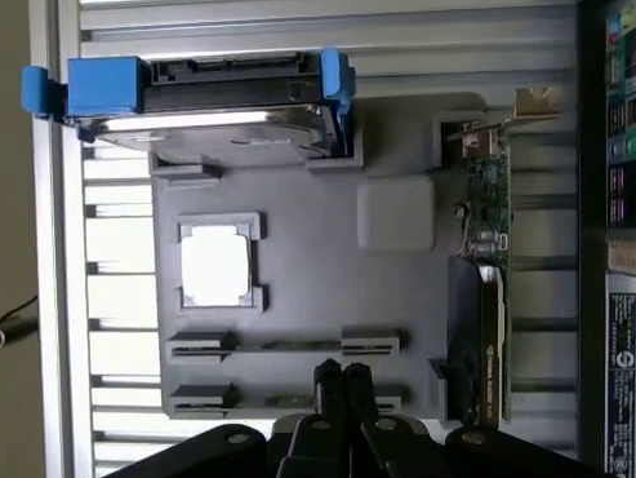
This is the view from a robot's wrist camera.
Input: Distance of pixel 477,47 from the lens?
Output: Maybe 32.5 centimeters.
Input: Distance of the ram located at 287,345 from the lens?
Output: Maybe 32.6 centimeters.
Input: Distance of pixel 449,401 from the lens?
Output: Maybe 29.0 centimeters.
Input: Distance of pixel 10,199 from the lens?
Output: Maybe 121.3 centimeters.
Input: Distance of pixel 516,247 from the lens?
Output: Maybe 32.8 centimeters.
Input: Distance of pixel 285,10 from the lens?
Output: Maybe 33.1 centimeters.
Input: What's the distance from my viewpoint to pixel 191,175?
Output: Somewhere near 30.6 centimeters.
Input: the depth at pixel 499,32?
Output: Looks like 32.3 centimeters.
